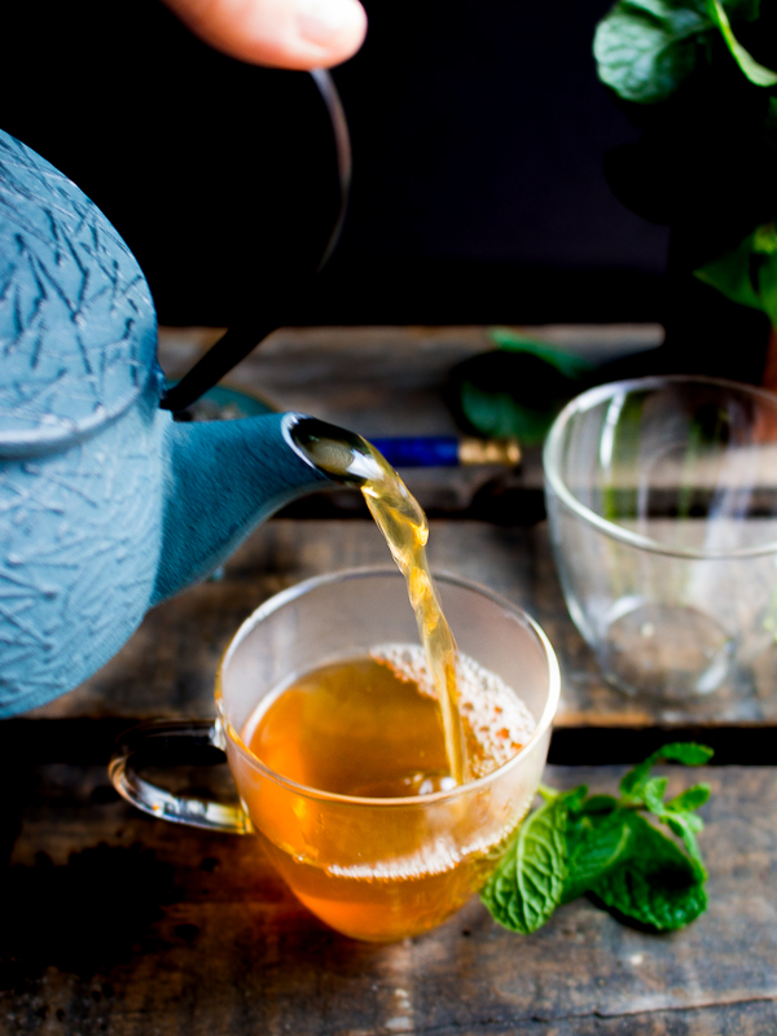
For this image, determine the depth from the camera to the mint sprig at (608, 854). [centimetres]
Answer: 39.4 centimetres.
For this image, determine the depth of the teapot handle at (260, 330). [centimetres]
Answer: 36.1 centimetres.
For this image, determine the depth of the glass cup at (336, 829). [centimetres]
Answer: 34.7 centimetres.
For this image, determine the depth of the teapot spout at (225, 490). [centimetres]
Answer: 34.1 centimetres.
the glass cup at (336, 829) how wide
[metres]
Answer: 0.110 metres.
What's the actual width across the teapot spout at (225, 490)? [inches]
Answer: 1.1 inches.
